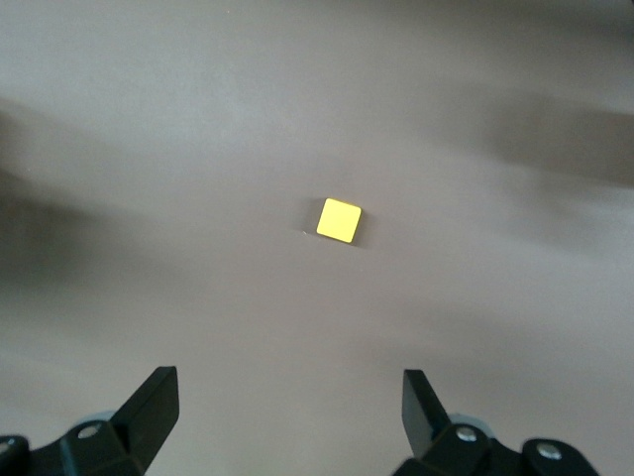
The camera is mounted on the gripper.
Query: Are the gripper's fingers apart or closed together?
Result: The gripper's fingers are apart.
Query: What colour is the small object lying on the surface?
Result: The small object is yellow.
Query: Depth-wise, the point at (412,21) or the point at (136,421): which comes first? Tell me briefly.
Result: The point at (136,421), it seems.
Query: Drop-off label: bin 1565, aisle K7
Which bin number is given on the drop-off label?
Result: The drop-off label gives bin 1565.
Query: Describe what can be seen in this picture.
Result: A small yellow block sits on a plain grey surface with soft shadows around it, and two black gripper fingers reach in from the bottom edge.
